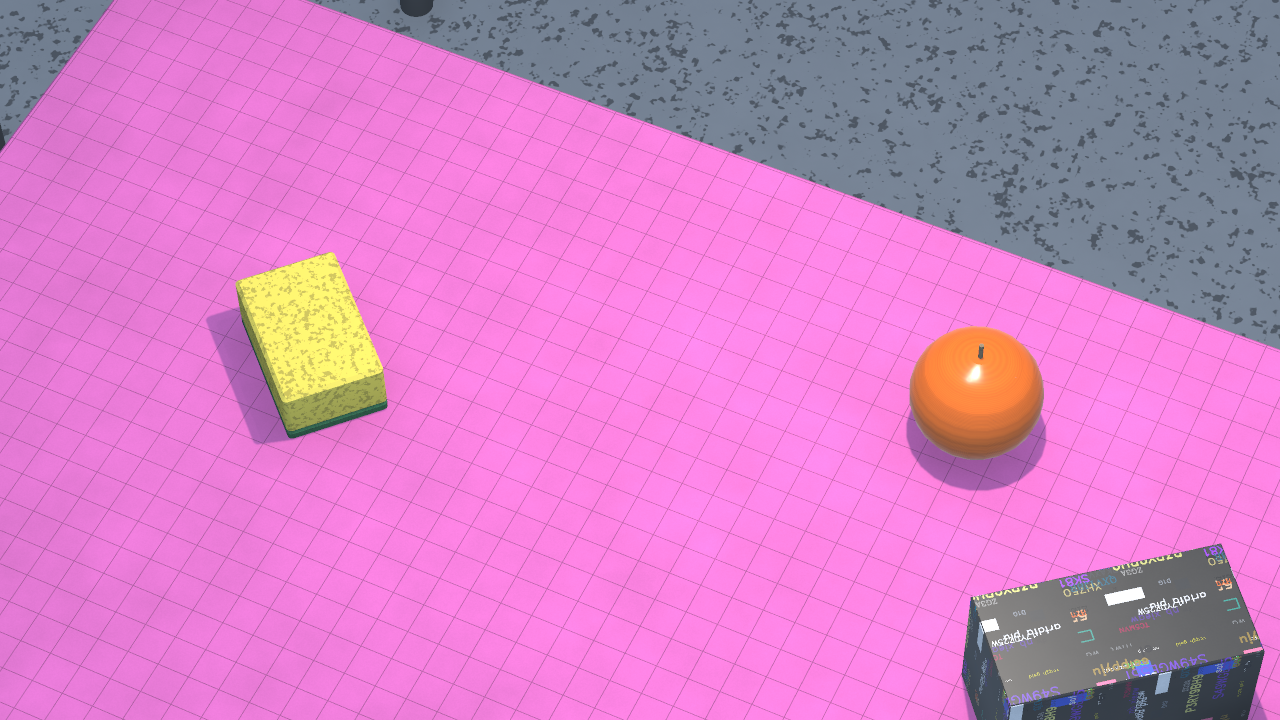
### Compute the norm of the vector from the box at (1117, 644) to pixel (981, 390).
0.17 meters.

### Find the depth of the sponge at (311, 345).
1.85 meters.

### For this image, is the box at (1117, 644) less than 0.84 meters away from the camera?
No.

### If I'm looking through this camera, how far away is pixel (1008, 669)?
1.68 meters.

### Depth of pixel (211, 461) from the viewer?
1.85 meters.

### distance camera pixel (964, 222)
2.82 meters.

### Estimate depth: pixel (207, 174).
1.97 meters.

